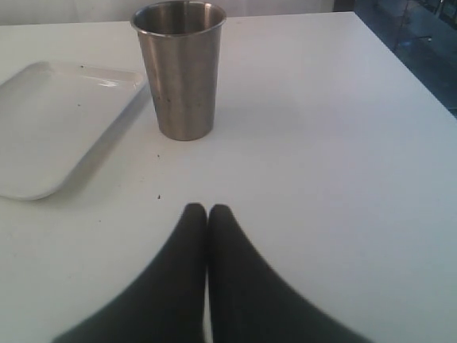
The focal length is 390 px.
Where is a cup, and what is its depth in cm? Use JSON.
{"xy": [185, 86], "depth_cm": 36.3}
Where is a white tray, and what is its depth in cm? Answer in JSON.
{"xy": [17, 143], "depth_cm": 41.9}
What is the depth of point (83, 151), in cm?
40.4
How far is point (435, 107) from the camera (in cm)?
45.2
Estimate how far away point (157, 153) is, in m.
0.399
